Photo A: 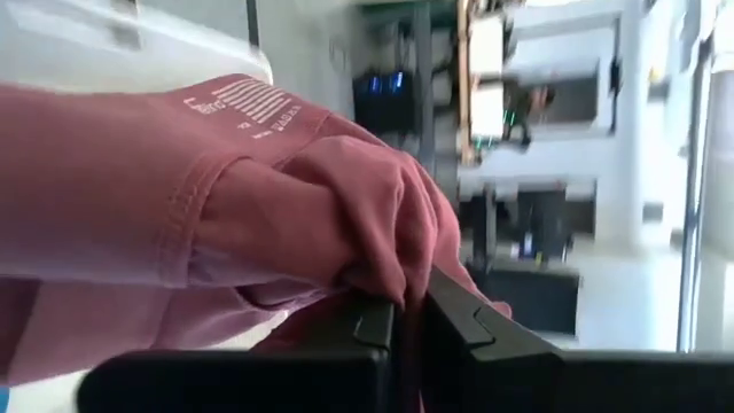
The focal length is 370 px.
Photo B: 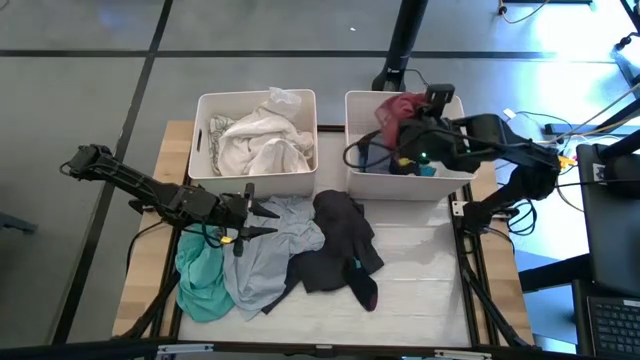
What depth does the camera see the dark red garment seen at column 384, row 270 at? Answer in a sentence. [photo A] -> The camera is 0.079 m from the dark red garment seen at column 384, row 270.
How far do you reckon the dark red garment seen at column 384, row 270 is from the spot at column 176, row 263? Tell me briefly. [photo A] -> 0.048 m or so.
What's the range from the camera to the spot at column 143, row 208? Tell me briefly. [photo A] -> Estimated at 0.087 m.
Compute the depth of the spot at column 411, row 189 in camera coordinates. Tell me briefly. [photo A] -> Maybe 0.091 m.
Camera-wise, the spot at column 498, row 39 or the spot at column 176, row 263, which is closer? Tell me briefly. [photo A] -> Going with the spot at column 176, row 263.
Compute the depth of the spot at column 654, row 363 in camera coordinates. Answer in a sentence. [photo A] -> It's roughly 0.034 m from the lens.
